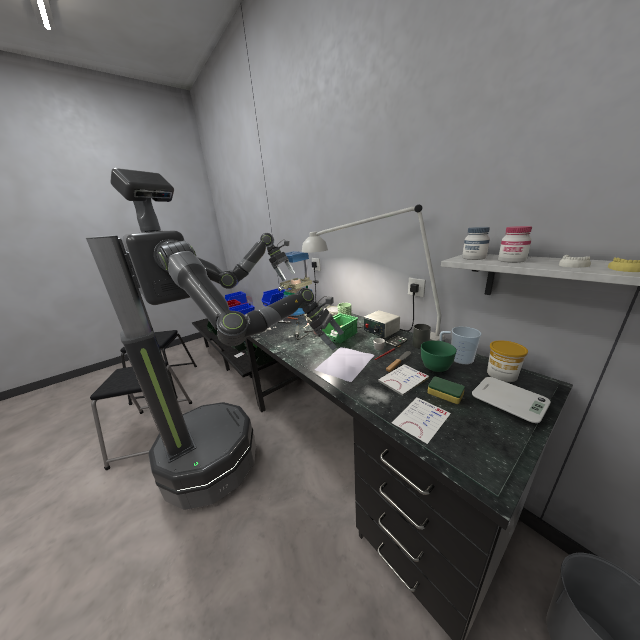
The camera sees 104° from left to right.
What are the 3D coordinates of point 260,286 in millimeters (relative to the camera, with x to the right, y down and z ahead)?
(-614, -346, 2578)

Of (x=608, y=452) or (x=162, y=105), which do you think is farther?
(x=162, y=105)

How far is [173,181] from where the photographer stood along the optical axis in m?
2.633

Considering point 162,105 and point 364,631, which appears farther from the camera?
point 162,105

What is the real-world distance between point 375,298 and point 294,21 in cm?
150.0

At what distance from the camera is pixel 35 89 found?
6.381 feet

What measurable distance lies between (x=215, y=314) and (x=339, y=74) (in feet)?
4.219

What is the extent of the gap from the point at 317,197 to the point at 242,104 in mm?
1087

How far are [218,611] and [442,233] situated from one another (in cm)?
168.8

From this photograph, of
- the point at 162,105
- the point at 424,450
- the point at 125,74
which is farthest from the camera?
the point at 162,105

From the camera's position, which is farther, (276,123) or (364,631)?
(276,123)

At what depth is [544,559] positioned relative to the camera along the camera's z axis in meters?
0.995

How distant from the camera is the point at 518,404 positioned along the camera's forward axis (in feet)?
2.379

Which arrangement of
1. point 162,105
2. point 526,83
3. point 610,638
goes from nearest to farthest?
point 526,83
point 610,638
point 162,105

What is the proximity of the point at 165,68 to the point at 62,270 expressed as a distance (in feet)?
6.570

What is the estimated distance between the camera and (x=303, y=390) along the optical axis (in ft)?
6.826

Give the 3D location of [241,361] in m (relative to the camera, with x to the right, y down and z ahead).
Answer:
(-0.604, 0.319, 1.922)

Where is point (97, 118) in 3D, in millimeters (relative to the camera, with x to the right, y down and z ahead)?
(-1946, -1762, 2185)

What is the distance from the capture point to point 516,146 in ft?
2.570

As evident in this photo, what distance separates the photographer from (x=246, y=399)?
202.6 cm

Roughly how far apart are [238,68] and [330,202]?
1.321m

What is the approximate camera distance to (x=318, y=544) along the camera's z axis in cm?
109.3

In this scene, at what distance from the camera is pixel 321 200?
1.524 metres
